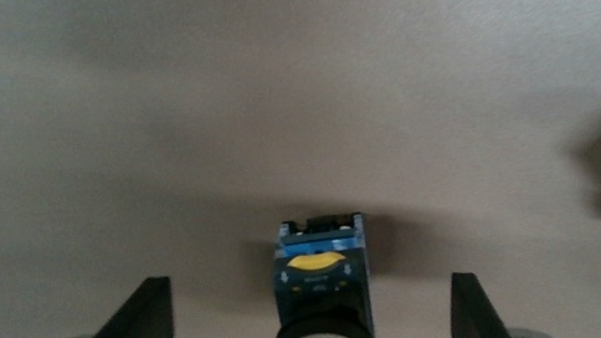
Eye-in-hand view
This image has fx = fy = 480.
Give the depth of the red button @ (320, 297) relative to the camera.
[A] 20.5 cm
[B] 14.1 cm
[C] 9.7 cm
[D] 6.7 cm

B

